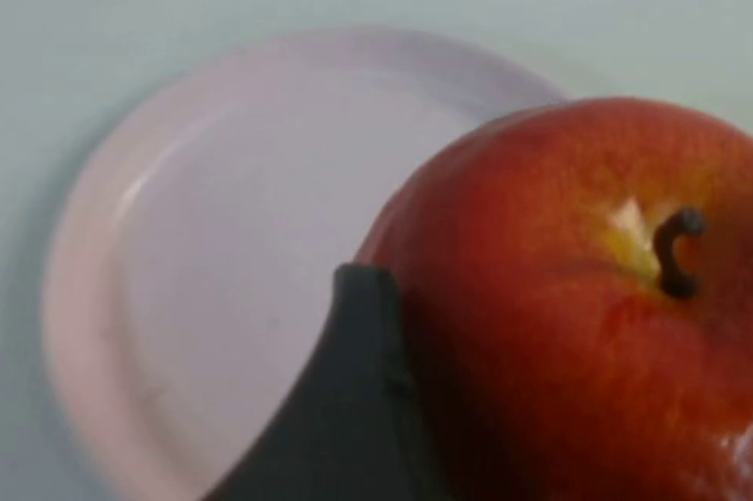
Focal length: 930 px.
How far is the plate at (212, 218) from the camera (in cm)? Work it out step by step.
Real size ≈ 17.3 cm
Edge pixels: (67, 417), (412, 31)
Size in the image = √((412 − 67)² + (417 − 31)²) = 518 px
Distance = focal length × real size ÷ size in the image = 930 × 17.3 ÷ 518 = 31.1 cm
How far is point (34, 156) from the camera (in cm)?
35.4
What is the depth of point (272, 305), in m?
0.300
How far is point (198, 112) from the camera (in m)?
0.336
